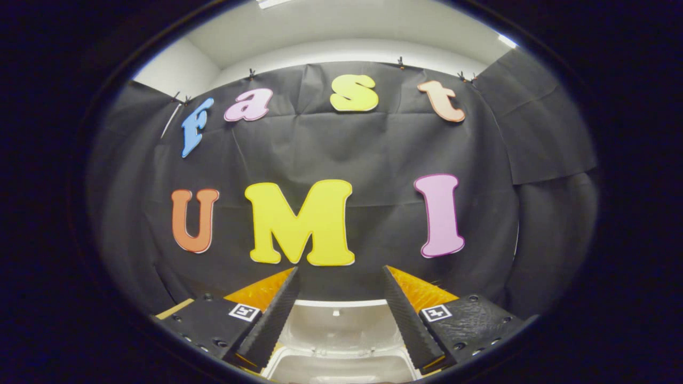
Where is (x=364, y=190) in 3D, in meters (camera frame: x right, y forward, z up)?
(0.064, 0.516, 0.027)

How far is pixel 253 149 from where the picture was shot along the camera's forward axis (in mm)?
527

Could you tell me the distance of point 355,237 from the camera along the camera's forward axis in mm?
501

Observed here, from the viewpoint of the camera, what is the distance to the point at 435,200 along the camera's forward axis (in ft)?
1.622

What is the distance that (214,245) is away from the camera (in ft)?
1.553

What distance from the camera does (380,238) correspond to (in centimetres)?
50.0

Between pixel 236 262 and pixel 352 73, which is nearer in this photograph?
pixel 236 262

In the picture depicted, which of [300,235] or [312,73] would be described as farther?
[312,73]

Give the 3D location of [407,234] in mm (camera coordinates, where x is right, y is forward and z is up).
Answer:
(199, 494, -127)

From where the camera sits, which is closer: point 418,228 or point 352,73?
point 418,228

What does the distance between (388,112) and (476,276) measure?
2.755 feet

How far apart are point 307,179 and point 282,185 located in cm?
8.6

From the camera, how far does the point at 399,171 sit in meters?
0.523

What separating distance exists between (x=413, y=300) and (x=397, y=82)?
82.7 cm

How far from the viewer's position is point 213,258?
1.522 feet

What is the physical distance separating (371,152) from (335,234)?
319mm

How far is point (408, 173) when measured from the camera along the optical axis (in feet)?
1.705

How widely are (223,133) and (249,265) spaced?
0.602 meters

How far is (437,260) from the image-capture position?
19.02 inches

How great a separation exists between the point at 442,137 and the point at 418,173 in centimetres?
20.7

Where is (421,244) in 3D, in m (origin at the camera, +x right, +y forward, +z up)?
(0.250, 0.487, -0.165)
